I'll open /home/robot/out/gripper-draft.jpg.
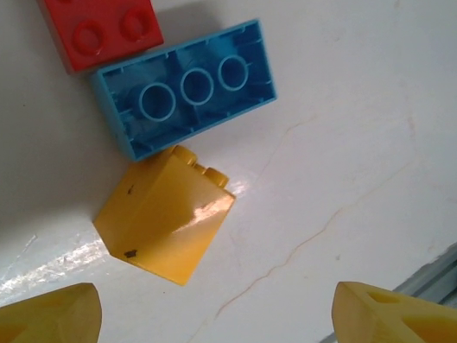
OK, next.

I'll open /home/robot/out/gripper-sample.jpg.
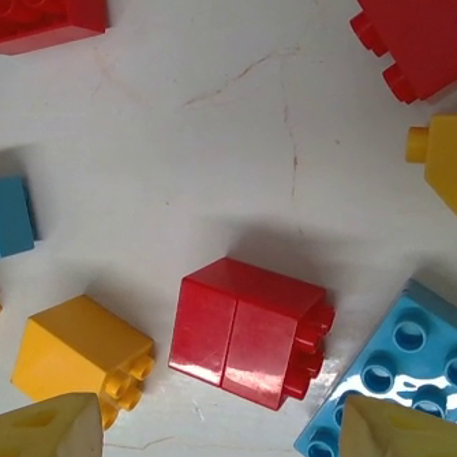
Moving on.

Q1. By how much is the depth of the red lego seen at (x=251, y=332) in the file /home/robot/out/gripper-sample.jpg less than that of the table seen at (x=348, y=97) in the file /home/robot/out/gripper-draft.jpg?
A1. 3.2 cm.

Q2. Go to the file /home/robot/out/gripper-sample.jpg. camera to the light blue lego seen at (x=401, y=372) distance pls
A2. 15.2 cm.

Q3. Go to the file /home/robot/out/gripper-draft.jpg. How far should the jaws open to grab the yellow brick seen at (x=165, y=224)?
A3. 4.2 cm.

